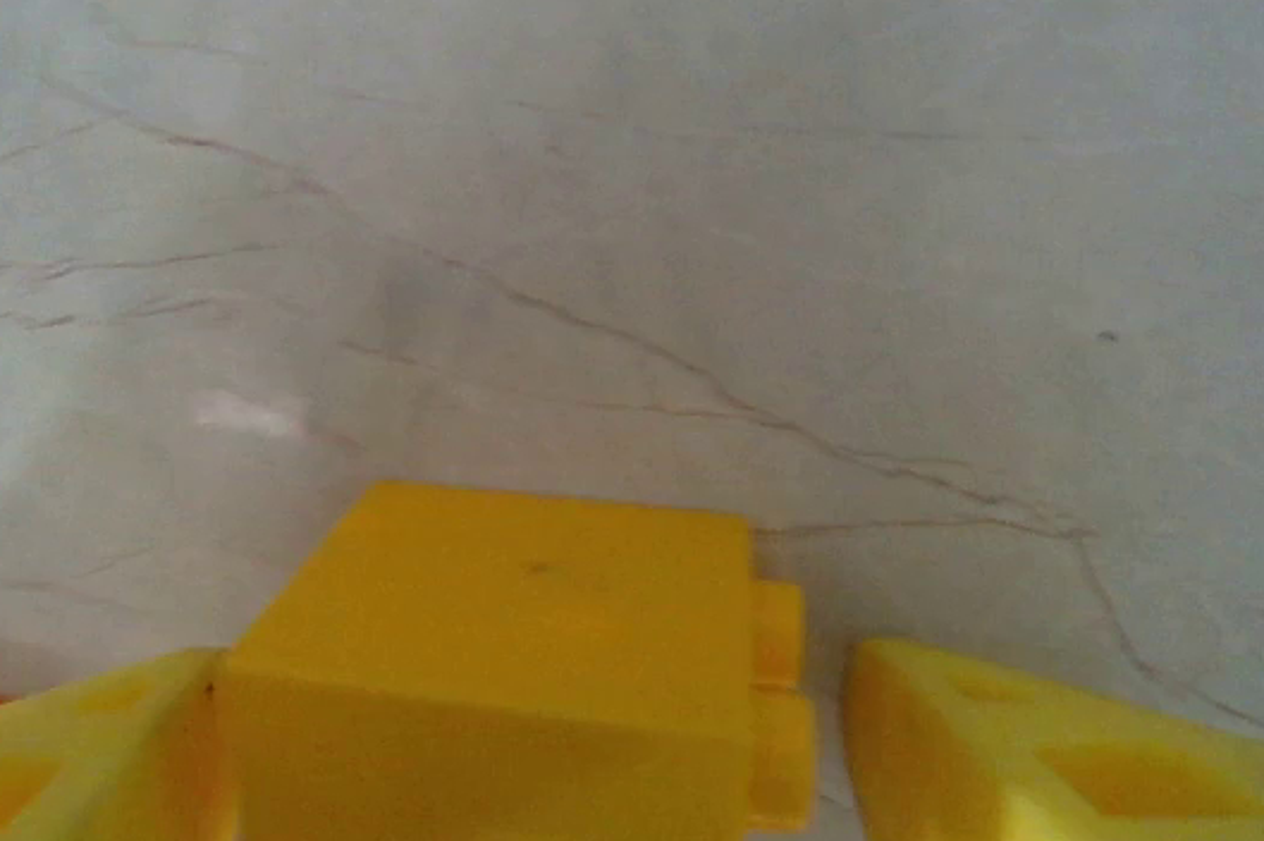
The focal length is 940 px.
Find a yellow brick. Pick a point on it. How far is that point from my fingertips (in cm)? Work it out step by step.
Where the fingertips would meet: pixel (541, 694), depth ≈ 9.3 cm
Yellow brick: pixel (493, 706), depth ≈ 6.5 cm
Ahead = object depth − fingertip depth = 6.5 − 9.3 = -2.8 cm
Right of the fingertips ≈ -0.4 cm
Down from the fingertips ≈ -1.0 cm
Straight-line distance = √(ahead² + right² + down²) = √((-2.8)² + (-0.4)² + (-1.0)²) = 3.0 cm
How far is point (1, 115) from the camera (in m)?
0.094
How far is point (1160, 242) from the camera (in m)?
0.074
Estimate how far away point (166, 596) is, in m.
0.108
